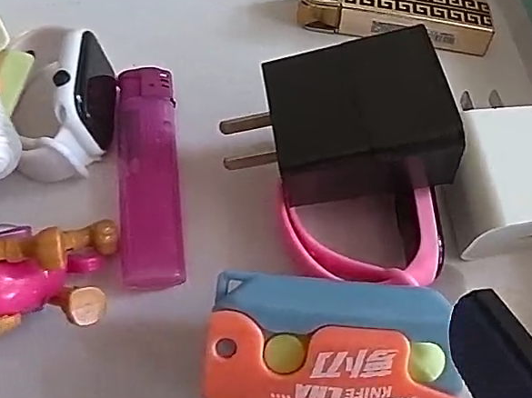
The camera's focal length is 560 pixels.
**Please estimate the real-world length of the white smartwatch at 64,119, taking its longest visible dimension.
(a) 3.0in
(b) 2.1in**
b

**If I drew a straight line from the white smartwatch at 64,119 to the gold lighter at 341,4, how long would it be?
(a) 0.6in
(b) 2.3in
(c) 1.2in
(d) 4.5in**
d

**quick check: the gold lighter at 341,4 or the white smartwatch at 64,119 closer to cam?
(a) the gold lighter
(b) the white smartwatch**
b

